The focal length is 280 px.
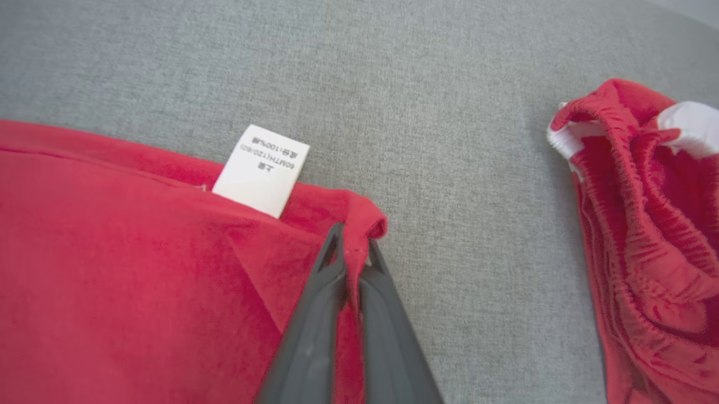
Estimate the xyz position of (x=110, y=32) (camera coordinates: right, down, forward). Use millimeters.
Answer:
(-118, -80, 124)

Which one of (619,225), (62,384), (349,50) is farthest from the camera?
(349,50)

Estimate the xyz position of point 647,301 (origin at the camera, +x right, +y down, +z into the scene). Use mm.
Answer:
(109, 38, 98)

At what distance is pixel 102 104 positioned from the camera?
0.115 m

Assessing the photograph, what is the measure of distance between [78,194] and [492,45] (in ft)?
0.698

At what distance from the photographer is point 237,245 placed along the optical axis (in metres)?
0.105

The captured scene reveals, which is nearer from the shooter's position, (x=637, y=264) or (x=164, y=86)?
(x=637, y=264)

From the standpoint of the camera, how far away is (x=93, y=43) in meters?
0.121

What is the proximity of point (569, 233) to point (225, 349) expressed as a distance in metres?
0.160

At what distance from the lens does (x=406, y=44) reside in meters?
0.147

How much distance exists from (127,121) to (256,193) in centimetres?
6.8

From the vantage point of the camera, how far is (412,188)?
12.5 centimetres

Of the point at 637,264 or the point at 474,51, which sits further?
the point at 474,51

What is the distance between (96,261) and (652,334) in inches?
8.18

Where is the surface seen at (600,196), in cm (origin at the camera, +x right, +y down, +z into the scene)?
(10.6, -0.2, 11.7)

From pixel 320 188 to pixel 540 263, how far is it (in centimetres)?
10.6

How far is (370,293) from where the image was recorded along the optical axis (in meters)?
0.070

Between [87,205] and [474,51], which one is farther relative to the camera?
[474,51]

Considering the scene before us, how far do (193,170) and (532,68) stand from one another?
0.613 feet

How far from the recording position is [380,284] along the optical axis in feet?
0.236

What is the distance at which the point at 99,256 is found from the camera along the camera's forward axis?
9.9 centimetres

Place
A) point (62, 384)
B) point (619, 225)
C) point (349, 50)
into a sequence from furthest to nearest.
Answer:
1. point (349, 50)
2. point (619, 225)
3. point (62, 384)

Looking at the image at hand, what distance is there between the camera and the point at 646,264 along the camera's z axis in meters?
0.094
